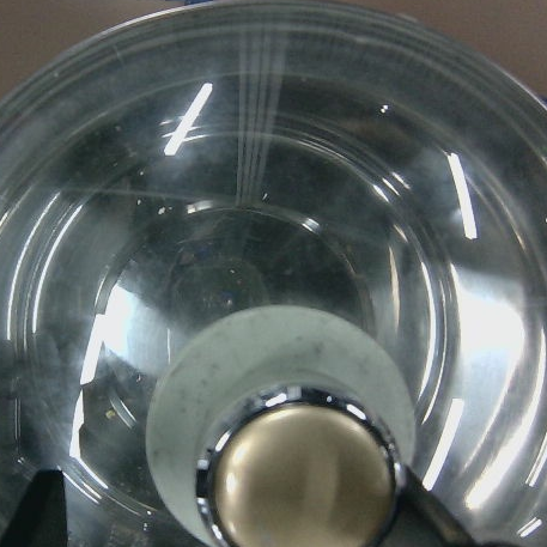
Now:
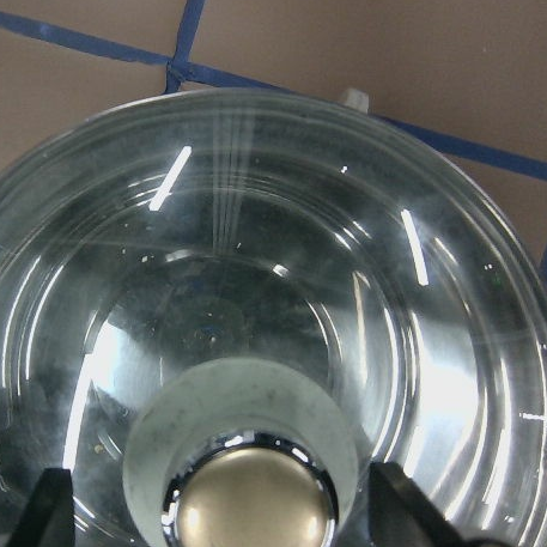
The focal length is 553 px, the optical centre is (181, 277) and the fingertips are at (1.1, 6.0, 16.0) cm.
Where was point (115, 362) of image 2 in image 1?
[128, 322]
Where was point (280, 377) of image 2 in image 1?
[329, 328]
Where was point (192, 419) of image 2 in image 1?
[226, 375]
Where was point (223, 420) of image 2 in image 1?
[263, 376]
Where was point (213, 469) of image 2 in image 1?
[254, 431]
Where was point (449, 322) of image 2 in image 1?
[497, 278]
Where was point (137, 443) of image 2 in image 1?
[162, 402]
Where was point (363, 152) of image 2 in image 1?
[421, 78]
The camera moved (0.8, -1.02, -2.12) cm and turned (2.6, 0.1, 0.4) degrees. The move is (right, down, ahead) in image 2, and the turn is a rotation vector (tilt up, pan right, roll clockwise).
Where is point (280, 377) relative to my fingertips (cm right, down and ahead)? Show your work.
Match in image 1: (329, 328)
Lens distortion: small
Corrected for the turn = (329, 328) rotated by (-2.6, -0.1, -0.4) degrees = (329, 352)
Disparity in x = 329 - 280 = 49 px
Pixels from centre = 329 - 181 = 148 px
Depth = (focal length * move right - pixels from centre * move ahead) / disparity = (553 * 0.8 - 148 * (-2.12)) / 49 = (442.4 - (-313.76)) / 49 = 756.16 / 49 = 15.4 cm
Right of the camera = (x - centre x) * depth / focal length = (280 - 181) * 15.4 / 553 = 2.8 cm
Down from the camera = (y - centre y) * depth / focal length = (377 - 277) * 15.4 / 553 = 2.8 cm
From the fingertips = (right, down, depth) - fingertips = (2.8, 2.8, 15.4) - (1.1, 6.0, 16.0) = (1.7, -3.2, -0.6) cm
Between the fingers? no
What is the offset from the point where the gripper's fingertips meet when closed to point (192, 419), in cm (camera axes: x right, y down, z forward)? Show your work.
Match in image 1: (226, 375)
Lens distortion: small
Corrected for the turn = (226, 375) rotated by (-2.6, -0.1, -0.4) degrees = (226, 401)
Disparity in x = 226 - 192 = 34 px
Pixels from centre = 226 - 181 = 45 px
Depth = (focal length * move right - pixels from centre * move ahead) / disparity = (553 * 0.8 - 45 * (-2.12)) / 34 = (442.4 - (-95.4)) / 34 = 537.8 / 34 = 15.8 cm
Right of the camera = (x - centre x) * depth / focal length = (192 - 181) * 15.8 / 553 = 0.3 cm
Down from the camera = (y - centre y) * depth / focal length = (419 - 277) * 15.8 / 553 = 4.1 cm
From the fingertips = (right, down, depth) - fingertips = (0.3, 4.1, 15.8) - (1.1, 6.0, 16.0) = (-0.8, -1.9, -0.2) cm
Between the fingers? no
